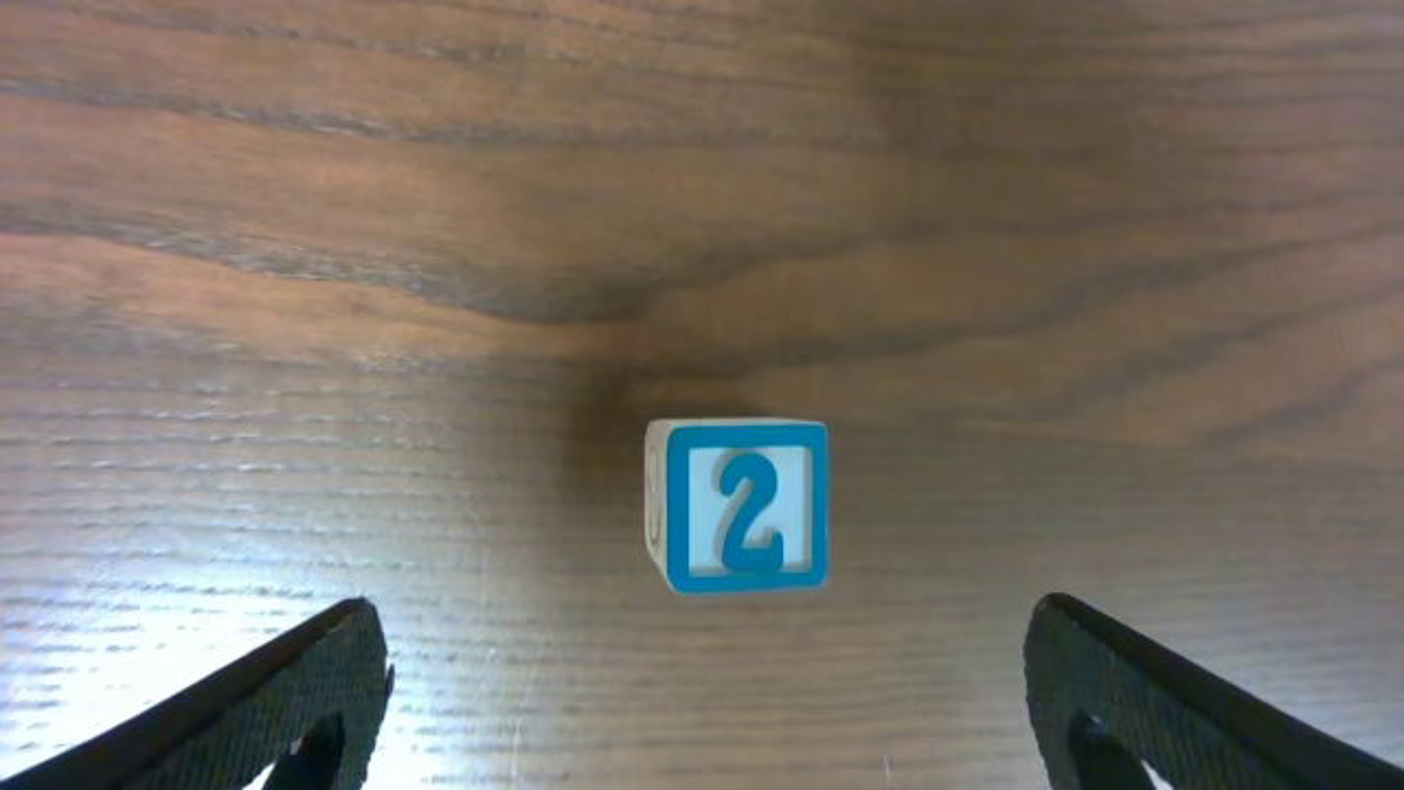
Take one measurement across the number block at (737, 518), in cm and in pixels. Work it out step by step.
True size ≈ 3.0 cm
Edges: (737, 420), (737, 591)
Size in the image = 591 − 420 = 171 px
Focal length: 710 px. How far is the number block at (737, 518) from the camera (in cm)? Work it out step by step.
Distance from the camera = focal length × true size / size in the image = 710 × 3.0 / 171 = 12.5 cm
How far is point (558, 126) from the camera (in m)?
0.151
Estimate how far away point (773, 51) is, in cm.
16.0
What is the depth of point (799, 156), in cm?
16.0
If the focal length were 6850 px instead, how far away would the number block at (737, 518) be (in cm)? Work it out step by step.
Distance from the camera = focal length × true size / size in the image = 6850 × 3.0 / 171 = 120.2 cm
